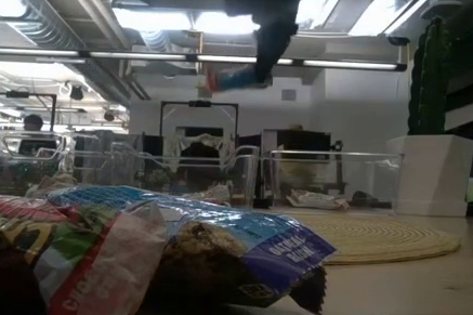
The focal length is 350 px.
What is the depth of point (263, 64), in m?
0.526
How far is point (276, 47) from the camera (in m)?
0.512
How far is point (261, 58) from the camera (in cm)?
52.3
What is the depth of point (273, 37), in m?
0.495
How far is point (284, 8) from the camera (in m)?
0.434
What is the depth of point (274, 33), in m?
0.493
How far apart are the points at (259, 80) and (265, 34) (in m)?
0.071
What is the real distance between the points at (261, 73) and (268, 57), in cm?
2.5
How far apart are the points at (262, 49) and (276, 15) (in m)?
0.084
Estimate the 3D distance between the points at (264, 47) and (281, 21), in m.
0.083
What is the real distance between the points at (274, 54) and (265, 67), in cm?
2.3
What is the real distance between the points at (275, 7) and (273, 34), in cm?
5.9
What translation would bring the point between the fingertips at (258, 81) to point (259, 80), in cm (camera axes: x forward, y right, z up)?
-0.8, 0.1, 0.0
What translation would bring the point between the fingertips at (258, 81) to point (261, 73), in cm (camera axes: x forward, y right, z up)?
-1.4, 0.4, 1.0
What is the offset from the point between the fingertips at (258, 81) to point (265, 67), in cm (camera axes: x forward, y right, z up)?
-1.8, 1.0, 1.7
